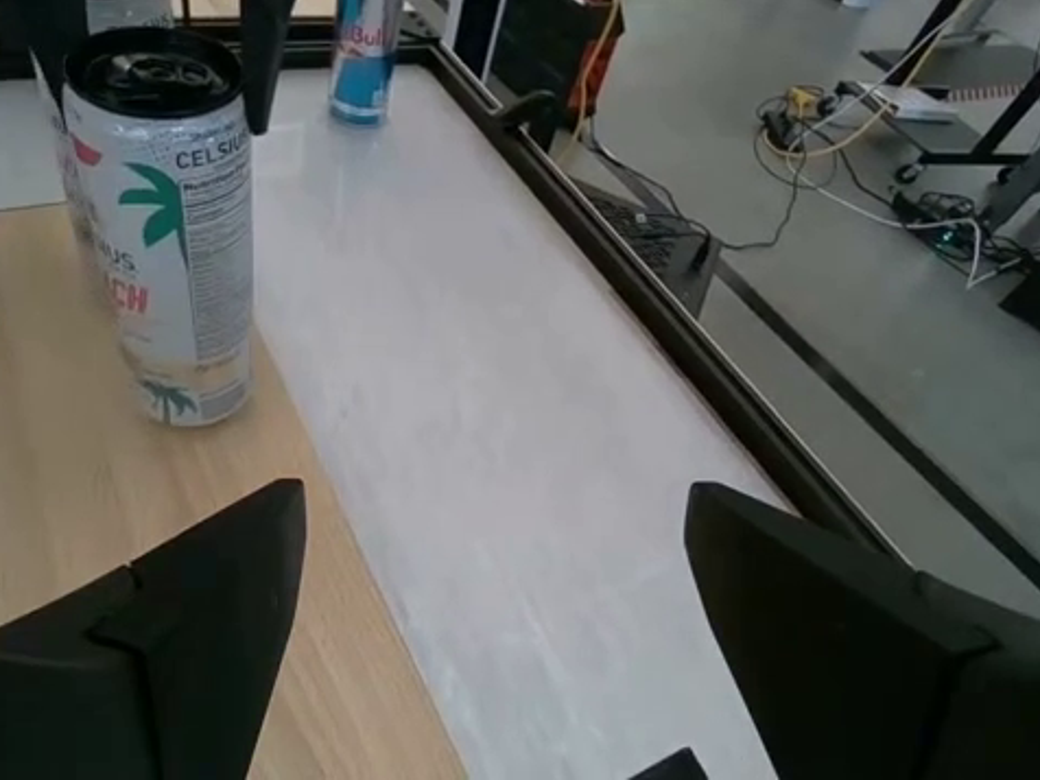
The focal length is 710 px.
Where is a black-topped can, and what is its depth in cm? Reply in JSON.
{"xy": [151, 95], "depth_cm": 22.0}
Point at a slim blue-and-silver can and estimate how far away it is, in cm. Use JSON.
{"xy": [361, 105], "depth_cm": 61.2}
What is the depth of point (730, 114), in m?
2.991
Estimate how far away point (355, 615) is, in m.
0.288
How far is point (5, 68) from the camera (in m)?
0.593
